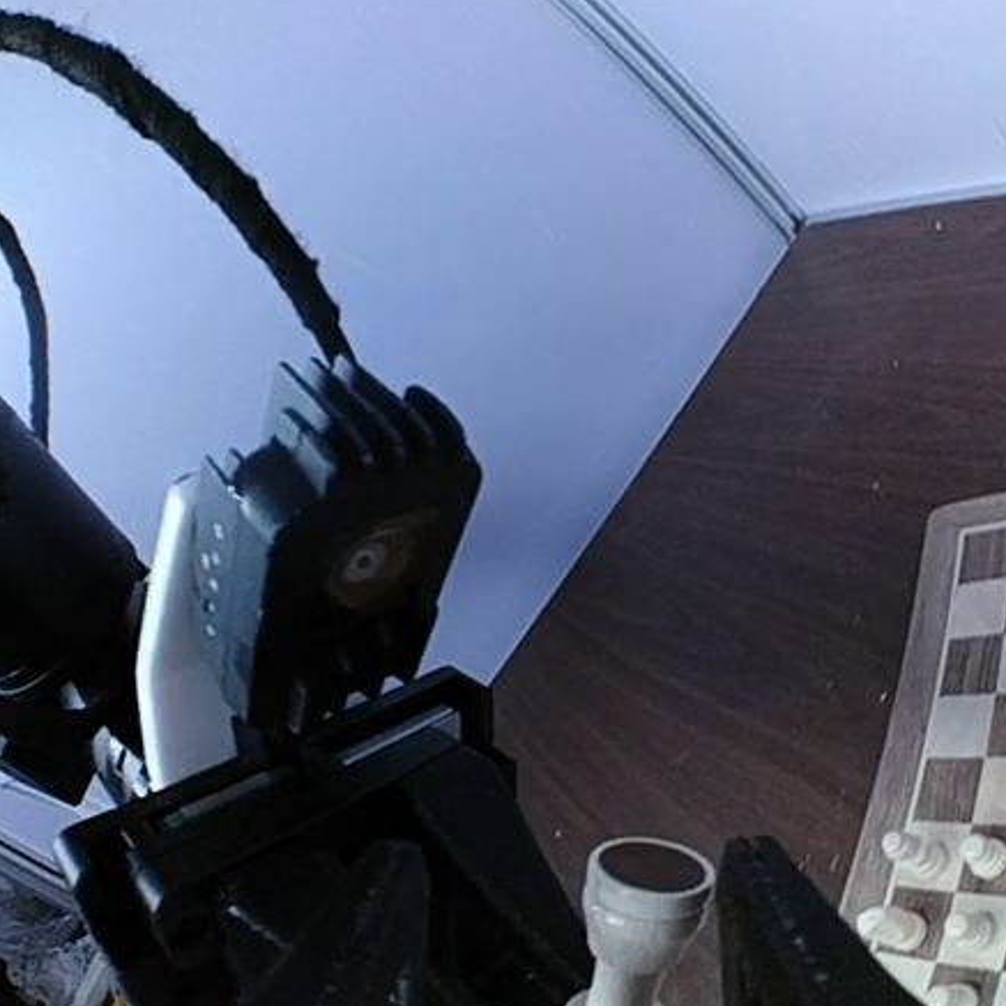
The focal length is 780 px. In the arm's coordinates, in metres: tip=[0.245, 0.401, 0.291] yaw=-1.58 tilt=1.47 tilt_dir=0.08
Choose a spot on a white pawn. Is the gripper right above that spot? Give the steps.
White pawn: pixel (921, 857)
Going straight down, the gripper lands at: (602, 891)
Error right in the picture ≈ -0.033 m, ignoring height (the point only appears right of the landing spot because of the viewpoint)
Error up in the picture ≈ 0.100 m
Picture right, in the arm's axes = (cos(yaw), sin(yaw)) = (cos(-1.58), sin(-1.58)) = (-0.009, -1.000)
Picture up, in the arm's axes = (-sin(yaw), cos(yaw)) = (1.000, -0.009)
Move = error right × picture right + error up × picture up = -0.033 × (-0.009, -1.000) + 0.100 × (1.000, -0.009) = (0.100, 0.032) m
Goal = tip + move = (0.245, 0.401) + (0.100, 0.032) = (0.345, 0.433) m
Distance to move = √(0.100² + 0.032²) = 0.105 m
Lined up (within 0.02 m)? 0.105 ≥ 0.02, so no
